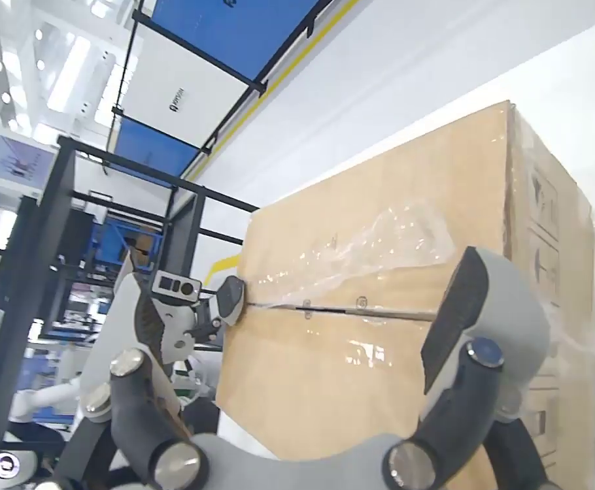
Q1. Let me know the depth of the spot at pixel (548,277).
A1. 168 millimeters

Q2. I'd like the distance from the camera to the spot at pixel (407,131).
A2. 444 millimeters

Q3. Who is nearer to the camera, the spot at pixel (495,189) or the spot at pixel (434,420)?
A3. The spot at pixel (434,420)

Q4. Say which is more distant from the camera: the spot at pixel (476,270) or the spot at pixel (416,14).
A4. The spot at pixel (416,14)

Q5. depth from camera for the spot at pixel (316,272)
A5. 267 millimeters

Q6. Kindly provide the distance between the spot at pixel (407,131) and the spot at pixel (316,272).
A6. 292 millimeters

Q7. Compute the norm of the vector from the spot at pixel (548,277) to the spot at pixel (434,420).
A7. 153 millimeters

